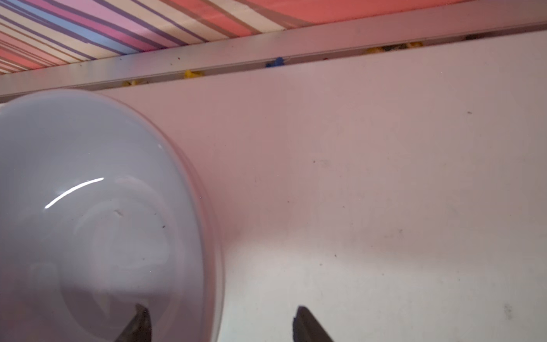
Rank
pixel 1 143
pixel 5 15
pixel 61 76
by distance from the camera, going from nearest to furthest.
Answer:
pixel 1 143 < pixel 5 15 < pixel 61 76

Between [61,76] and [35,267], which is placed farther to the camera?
[61,76]

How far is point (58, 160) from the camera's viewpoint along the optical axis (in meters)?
0.13

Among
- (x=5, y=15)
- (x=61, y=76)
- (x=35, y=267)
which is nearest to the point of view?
(x=35, y=267)

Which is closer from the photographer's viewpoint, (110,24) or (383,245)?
(383,245)

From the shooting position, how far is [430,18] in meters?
0.18

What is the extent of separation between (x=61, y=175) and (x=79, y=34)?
0.369 ft

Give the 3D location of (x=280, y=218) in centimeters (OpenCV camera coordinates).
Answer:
(0.3, 2.6, 15.4)

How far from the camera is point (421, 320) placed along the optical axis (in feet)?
0.47

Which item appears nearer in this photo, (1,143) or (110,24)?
(1,143)

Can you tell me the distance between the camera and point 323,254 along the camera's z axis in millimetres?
150

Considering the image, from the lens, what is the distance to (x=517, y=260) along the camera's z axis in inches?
5.86

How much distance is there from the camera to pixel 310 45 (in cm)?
18.9

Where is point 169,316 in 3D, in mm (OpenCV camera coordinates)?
(-60, 79, 141)

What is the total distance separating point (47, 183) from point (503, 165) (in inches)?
9.75

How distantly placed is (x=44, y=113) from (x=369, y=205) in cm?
17.2

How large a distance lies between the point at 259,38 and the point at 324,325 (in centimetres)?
17.7

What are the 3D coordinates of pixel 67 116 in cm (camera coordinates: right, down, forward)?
(-9.9, -2.5, 10.8)

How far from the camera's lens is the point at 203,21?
0.18 metres

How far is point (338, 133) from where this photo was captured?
162 mm

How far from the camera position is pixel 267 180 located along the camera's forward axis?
15.8 cm

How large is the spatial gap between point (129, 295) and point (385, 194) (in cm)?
15.8

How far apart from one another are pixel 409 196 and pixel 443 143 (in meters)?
0.03
